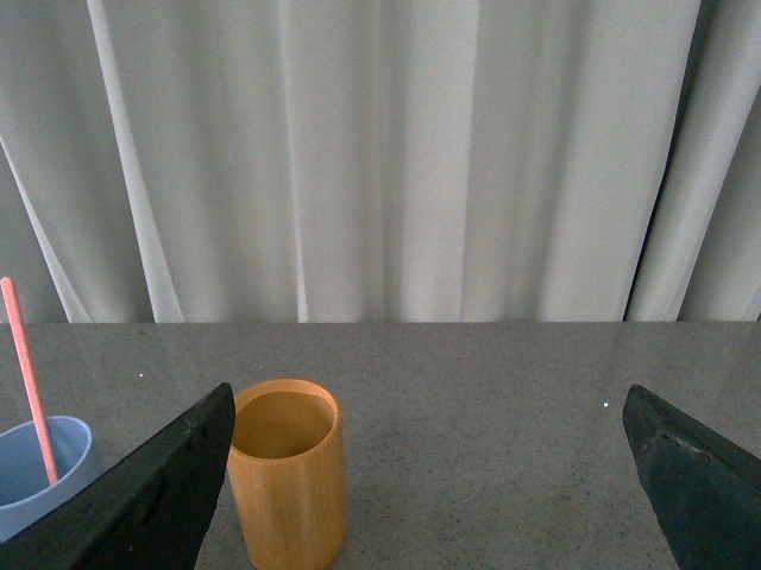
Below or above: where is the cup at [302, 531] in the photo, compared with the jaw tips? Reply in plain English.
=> The cup at [302, 531] appears below the jaw tips in the photo.
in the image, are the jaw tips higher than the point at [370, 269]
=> No.
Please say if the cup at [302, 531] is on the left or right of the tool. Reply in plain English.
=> Left for the cup at [302, 531].
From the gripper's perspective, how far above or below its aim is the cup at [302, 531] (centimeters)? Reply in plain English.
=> Shift 23.1cm down to line up.
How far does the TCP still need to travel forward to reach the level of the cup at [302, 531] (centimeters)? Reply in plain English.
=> It's 11.8cm.
